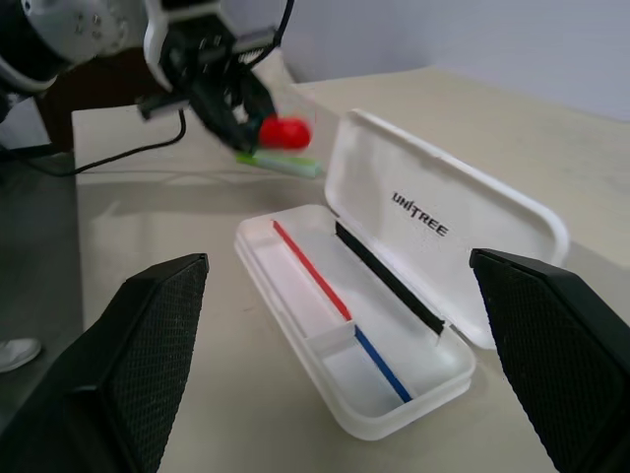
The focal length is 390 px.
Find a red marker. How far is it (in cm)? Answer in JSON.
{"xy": [281, 133], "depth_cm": 20.3}
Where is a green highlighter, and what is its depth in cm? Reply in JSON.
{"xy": [279, 162], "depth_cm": 44.1}
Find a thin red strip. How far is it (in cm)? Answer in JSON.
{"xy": [279, 229], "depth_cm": 32.6}
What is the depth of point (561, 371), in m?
0.066
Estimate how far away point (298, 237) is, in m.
0.335
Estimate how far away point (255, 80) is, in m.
0.262
